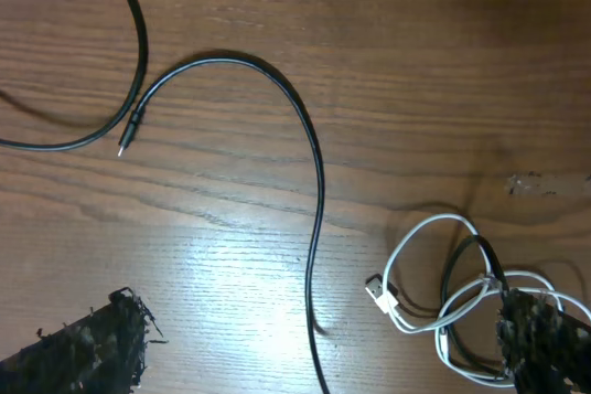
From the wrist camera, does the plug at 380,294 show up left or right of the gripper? Right!
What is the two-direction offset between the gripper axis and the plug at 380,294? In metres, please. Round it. The gripper should go 0.05 metres to the right and 0.11 metres down.
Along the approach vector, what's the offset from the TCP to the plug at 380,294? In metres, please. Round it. Something like 0.15 metres.
